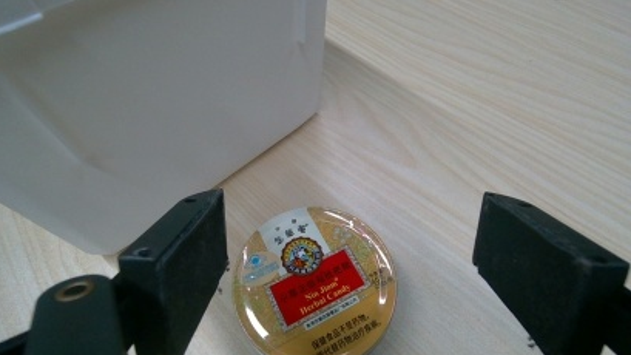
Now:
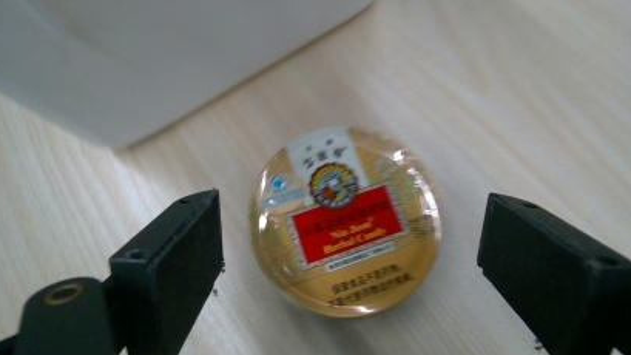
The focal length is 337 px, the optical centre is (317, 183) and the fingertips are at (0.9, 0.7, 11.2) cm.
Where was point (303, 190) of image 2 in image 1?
[276, 263]
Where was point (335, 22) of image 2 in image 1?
[288, 130]
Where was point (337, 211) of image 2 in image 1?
[307, 276]
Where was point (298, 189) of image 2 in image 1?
[272, 263]
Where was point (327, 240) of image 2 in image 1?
[302, 302]
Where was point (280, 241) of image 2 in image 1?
[261, 310]
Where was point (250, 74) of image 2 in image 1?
[223, 177]
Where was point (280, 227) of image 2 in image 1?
[260, 298]
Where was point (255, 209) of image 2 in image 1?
[237, 285]
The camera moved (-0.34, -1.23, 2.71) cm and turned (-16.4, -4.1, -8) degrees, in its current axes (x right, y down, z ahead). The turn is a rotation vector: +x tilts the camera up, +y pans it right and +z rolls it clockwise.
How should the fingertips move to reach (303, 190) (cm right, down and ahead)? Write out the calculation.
Match in image 1: (276, 263)
Lens distortion: small
With the camera's turn undone = (276, 263) rotated by (16.4, 4.1, 8) degrees = (297, 161)
Disparity in y = 161 − 190 = -29 px
Pixels from centre = 161 − 183 = -22 px
Depth = (focal length × move down − pixels from centre × move ahead) ÷ disparity = (337 × (-1.23) − (-22) × 2.71) ÷ (-29) = (-414.51 − (-59.62)) ÷ (-29) = -354.89 ÷ (-29) = 12.2 cm
Right of the camera = (x − centre x) × depth ÷ focal length = (303 − 317) × 12.2 ÷ 337 = -0.5 cm
Down from the camera = (y − centre y) × depth ÷ focal length = (190 − 183) × 12.2 ÷ 337 = 0.3 cm
From the fingertips = (right, down, depth) − fingertips = (-0.5, 0.3, 12.2) − (0.9, 0.7, 11.2) = (-1.4, -0.4, 1.0) cm
Between the fingers? maybe
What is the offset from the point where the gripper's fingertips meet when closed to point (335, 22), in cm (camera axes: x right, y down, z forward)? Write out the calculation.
Match in image 1: (288, 130)
Lens distortion: small
With the camera's turn undone = (288, 130) rotated by (16.4, 4.1, 8) degrees = (326, 22)
Disparity in x = 326 − 335 = -9 px, too small to triangulate
Depth by eye ≈ 16.4 cm
Right of the camera = (x − centre x) × depth ÷ focal length = (335 − 317) × 16.4 ÷ 337 = 0.9 cm
Down from the camera = (y − centre y) × depth ÷ focal length = (22 − 183) × 16.4 ÷ 337 = -7.8 cm
From the fingertips = (right, down, depth) − fingertips = (0.9, -7.8, 16.4) − (0.9, 0.7, 11.2) = (0.0, -8.5, 5.2) cm
Between the fingers? no
